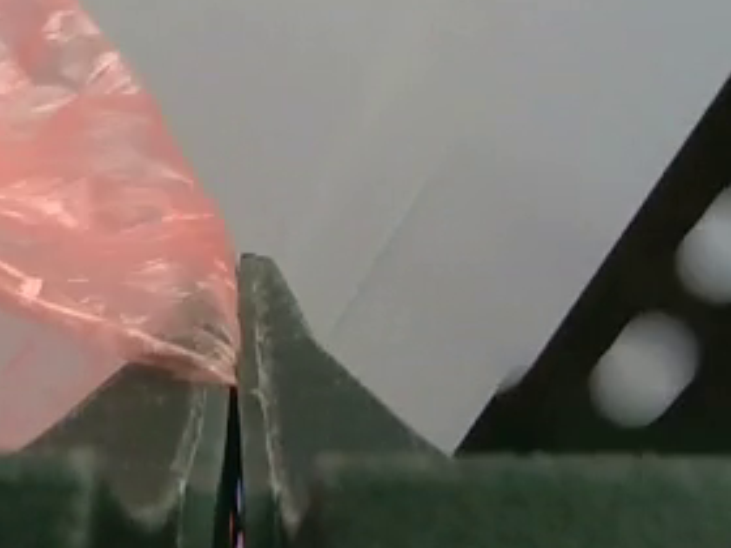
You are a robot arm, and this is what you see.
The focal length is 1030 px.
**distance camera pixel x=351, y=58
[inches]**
19.3 inches.

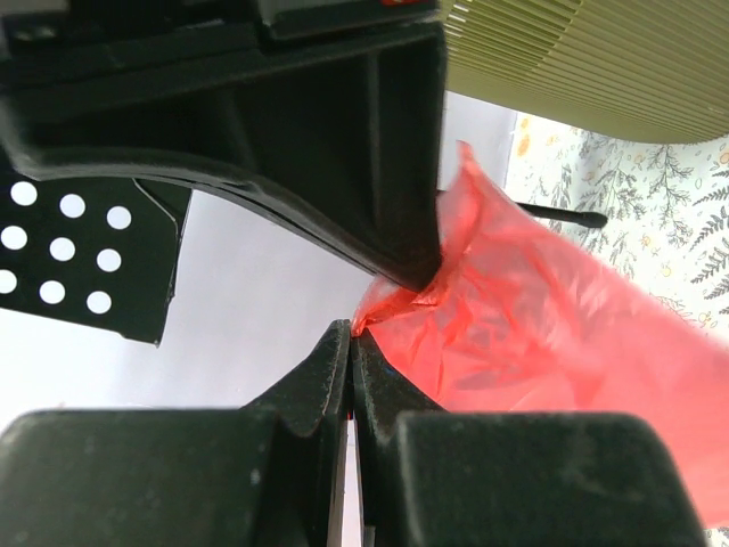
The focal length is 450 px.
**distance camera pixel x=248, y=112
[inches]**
3.5 inches.

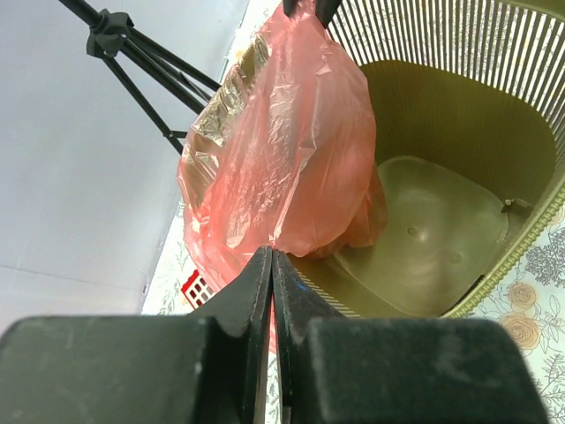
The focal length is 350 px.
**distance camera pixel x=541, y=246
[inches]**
15.9 inches.

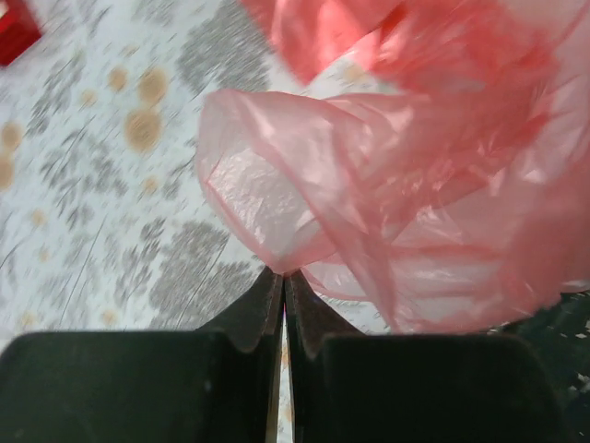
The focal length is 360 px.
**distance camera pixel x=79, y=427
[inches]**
1.1 inches.

